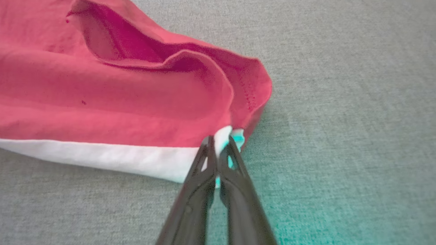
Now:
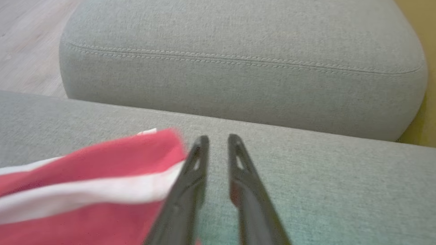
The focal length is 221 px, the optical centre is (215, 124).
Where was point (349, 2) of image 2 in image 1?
out of view
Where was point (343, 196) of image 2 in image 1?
out of view
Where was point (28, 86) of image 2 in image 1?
hidden
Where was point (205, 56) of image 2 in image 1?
out of view
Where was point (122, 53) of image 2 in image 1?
out of view
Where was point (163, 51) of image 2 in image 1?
out of view
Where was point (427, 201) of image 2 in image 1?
out of view
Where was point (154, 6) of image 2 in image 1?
out of view
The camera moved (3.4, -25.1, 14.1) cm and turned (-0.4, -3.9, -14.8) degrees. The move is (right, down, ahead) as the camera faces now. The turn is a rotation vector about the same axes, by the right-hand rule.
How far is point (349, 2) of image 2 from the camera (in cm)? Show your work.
In image 1: out of view, so can't triangulate
Depth by eye ≈ 32.4 cm
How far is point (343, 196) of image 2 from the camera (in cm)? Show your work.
In image 1: out of view, so can't triangulate
Depth by eye ≈ 14.4 cm
